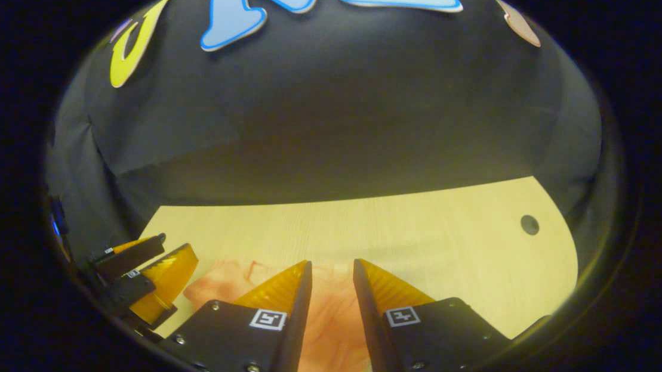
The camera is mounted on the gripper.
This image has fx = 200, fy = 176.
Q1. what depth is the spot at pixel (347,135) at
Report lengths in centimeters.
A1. 26.8 centimeters.

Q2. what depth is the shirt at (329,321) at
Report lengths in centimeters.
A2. 18.2 centimeters.

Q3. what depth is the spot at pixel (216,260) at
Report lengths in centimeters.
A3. 28.1 centimeters.

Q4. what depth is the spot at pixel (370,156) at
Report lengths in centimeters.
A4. 29.6 centimeters.

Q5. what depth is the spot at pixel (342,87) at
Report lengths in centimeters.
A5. 21.1 centimeters.

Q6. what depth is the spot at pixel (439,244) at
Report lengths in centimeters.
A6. 24.9 centimeters.

